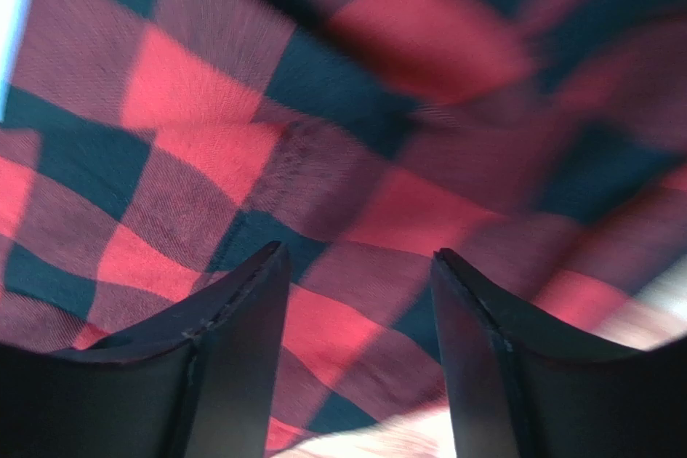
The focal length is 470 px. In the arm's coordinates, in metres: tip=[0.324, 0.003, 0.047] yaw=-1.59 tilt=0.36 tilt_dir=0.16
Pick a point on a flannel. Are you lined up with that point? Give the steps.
Flannel: at (371, 101)
Spot straight below the gripper: (366, 195)
Gap right in the image ≈ 0.002 m
Gap up in the image ≈ 0.037 m
Image right, in the arm's axes = (cos(yaw), sin(yaw)) = (cos(-1.59), sin(-1.59)) = (-0.019, -1.000)
Image up, in the arm's axes = (-sin(yaw), cos(yaw)) = (1.000, -0.019)
Move = gap right × image right + gap up × image up = 0.002 × (-0.019, -1.000) + 0.037 × (1.000, -0.019) = (0.037, -0.003) m
Target = tip + move = (0.324, 0.003) + (0.037, -0.003) = (0.361, 0.000) m
Distance to move = √(0.037² + (-0.003)²) = 0.037 m
Lined up (within 0.02 m)? 0.037 ≥ 0.02, so no
